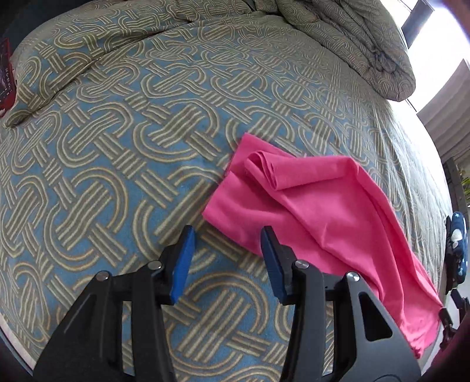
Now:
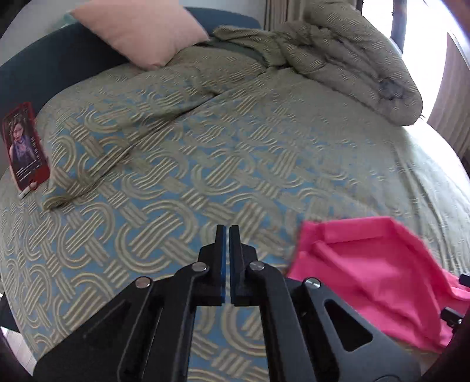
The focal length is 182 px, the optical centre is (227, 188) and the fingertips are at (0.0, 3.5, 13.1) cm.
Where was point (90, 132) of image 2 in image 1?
[57, 50]
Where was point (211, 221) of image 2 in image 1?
[148, 120]
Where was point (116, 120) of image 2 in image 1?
[82, 37]
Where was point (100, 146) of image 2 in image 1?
[64, 61]
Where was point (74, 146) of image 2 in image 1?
[40, 63]
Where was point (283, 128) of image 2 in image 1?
[249, 56]
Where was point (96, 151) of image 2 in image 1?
[59, 66]
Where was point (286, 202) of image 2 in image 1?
[230, 111]
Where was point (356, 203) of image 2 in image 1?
[313, 134]
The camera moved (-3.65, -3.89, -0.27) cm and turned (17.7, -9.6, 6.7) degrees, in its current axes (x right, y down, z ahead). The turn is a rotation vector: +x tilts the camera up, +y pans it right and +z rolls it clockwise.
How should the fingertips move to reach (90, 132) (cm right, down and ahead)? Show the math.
Match in image 1: (57, 50)
Lens distortion: too large to triangulate
Depth ≈ 20.1 cm
Right of the camera ≈ -20.0 cm
Down from the camera ≈ -8.1 cm
Offset = (right, down, depth) − fingertips = (-20.0, -8.1, 20.1) − (0.0, 3.5, 13.1) = (-20.0, -11.6, 7.0) cm
Would closing now pinch that exact spot? no
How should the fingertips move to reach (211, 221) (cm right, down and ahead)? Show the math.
Match in image 1: (148, 120)
Lens distortion: too large to triangulate
Depth ≈ 17.4 cm
Right of the camera = (x − centre x) × depth ÷ focal length = (211 − 227) × 17.4 ÷ 182 = -1.5 cm
Down from the camera = (y − centre y) × depth ÷ focal length = (221 − 188) × 17.4 ÷ 182 = 3.2 cm
Offset = (right, down, depth) − fingertips = (-1.5, 3.2, 17.4) − (0.0, 3.5, 13.1) = (-1.5, -0.3, 4.3) cm
Would closing now pinch that exact spot? no
